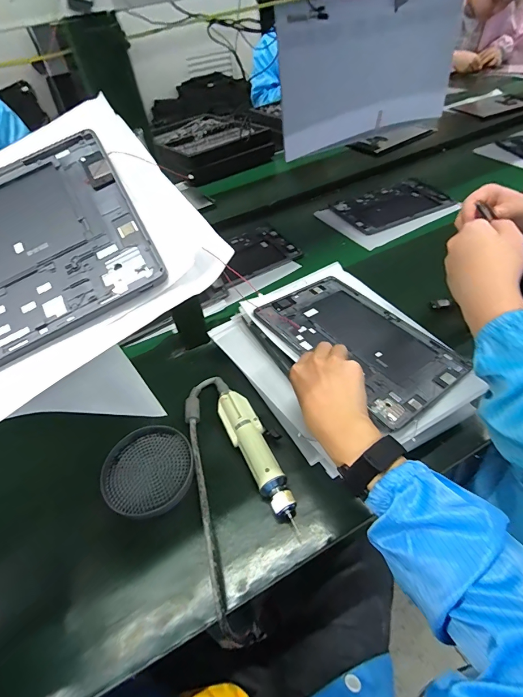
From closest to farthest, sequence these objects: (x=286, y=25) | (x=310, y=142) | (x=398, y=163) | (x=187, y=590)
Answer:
(x=187, y=590) < (x=286, y=25) < (x=310, y=142) < (x=398, y=163)

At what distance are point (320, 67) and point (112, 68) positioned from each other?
0.60m

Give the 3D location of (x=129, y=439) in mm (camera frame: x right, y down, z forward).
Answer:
(-179, 123, 481)

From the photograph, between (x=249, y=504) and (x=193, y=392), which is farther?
(x=193, y=392)

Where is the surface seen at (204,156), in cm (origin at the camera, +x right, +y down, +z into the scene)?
(-17.0, -56.8, 105.3)

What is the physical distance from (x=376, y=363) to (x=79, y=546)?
42.3cm

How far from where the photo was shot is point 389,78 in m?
0.81

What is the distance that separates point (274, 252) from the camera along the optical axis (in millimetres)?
781

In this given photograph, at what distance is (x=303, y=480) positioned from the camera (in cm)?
44.0

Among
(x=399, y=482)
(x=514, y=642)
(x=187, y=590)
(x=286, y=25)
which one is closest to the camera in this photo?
(x=514, y=642)

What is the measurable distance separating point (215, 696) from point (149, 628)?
0.16m

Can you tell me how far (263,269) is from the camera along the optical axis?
735 mm

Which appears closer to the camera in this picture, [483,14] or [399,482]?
[399,482]

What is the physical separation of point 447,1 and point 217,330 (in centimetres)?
89.1

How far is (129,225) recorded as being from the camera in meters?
0.27

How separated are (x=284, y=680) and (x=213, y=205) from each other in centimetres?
98.0

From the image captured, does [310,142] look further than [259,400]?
Yes

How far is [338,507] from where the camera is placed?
0.41 metres

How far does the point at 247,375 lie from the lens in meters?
0.51

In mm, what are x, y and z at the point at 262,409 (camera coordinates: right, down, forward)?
(1, 82, 477)

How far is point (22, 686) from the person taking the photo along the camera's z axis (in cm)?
34.0

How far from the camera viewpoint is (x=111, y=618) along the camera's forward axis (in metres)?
0.37

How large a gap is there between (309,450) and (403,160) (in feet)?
3.14
